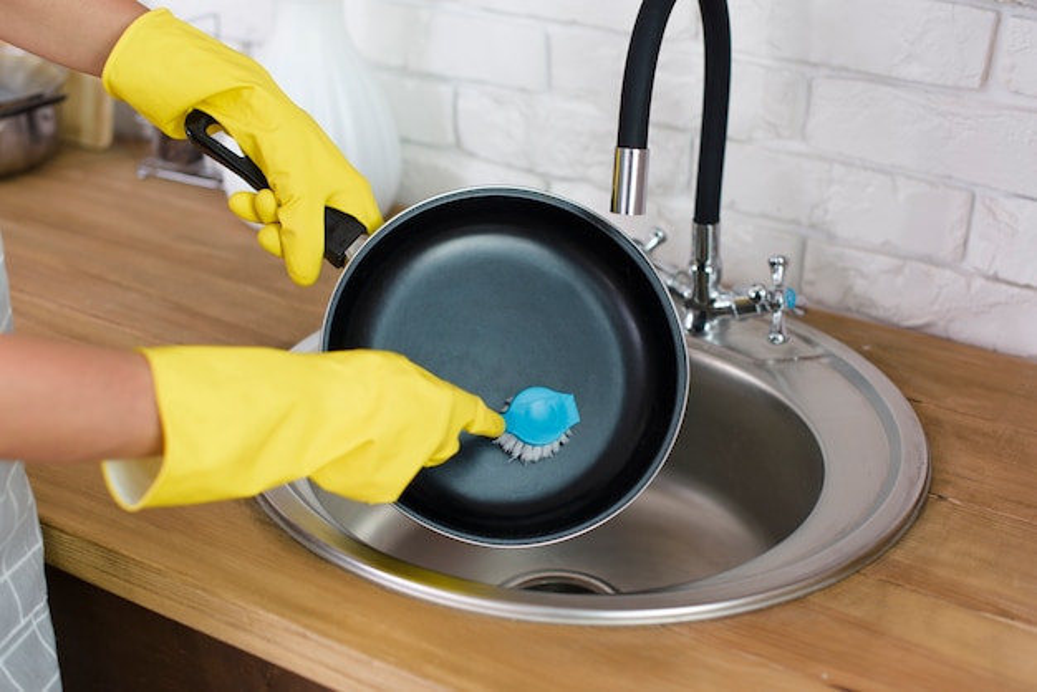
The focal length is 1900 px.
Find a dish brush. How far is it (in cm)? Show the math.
Location: (537, 424)
Opposite edges: (504, 451), (573, 396)
Apparent size = sqrt((573 - 504)^2 + (451 - 396)^2) = 88 px
True size ≈ 6.2 cm
Distance = focal length * true size / apparent size = 1900 * 6.2 / 88 = 133.9 cm
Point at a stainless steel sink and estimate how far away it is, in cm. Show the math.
Location: (708, 509)
Opposite edges: (310, 548), (921, 439)
Apparent size = sqrt((921 - 310)^2 + (548 - 439)^2) = 621 px
True size ≈ 47.9 cm
Distance = focal length * true size / apparent size = 1900 * 47.9 / 621 = 146.6 cm
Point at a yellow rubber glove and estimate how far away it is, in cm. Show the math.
Location: (295, 426)
Opposite edges: (103, 466), (494, 413)
Apparent size = sqrt((494 - 103)^2 + (466 - 413)^2) = 395 px
True size ≈ 23.3 cm
Distance = focal length * true size / apparent size = 1900 * 23.3 / 395 = 112.1 cm
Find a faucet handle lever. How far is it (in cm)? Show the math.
Location: (779, 298)
Opposite edges: (779, 255), (779, 343)
Apparent size = 343 - 255 = 88 px
True size ≈ 6.8 cm
Distance = focal length * true size / apparent size = 1900 * 6.8 / 88 = 146.8 cm
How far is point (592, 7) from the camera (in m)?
1.581
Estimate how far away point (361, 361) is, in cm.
115.8
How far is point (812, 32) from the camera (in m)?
1.486
